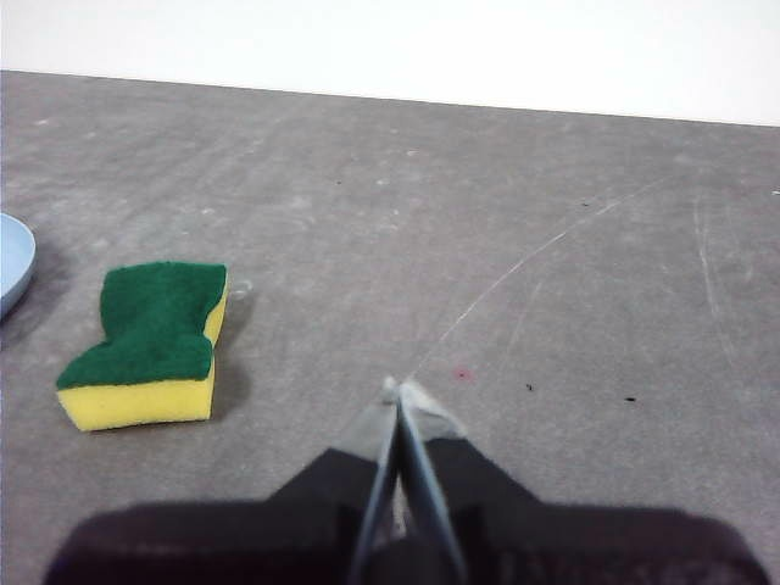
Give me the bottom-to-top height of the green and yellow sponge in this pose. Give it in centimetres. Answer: 4.0 cm
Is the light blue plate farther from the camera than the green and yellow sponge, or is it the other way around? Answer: The light blue plate
